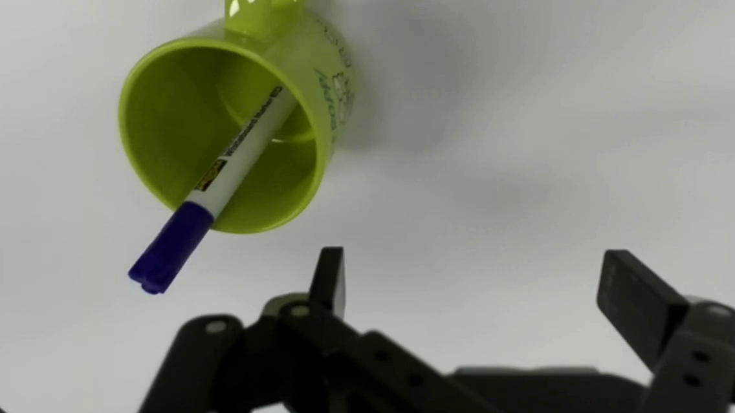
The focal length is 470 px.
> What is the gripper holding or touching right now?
Nothing
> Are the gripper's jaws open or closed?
Open
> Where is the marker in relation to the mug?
The marker is inside the mug, with its capped end sticking out.
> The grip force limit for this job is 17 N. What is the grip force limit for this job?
17 N
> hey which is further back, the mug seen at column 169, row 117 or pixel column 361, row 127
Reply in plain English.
Pixel column 361, row 127, by depth.
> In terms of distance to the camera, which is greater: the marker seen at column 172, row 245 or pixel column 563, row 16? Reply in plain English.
It's pixel column 563, row 16.
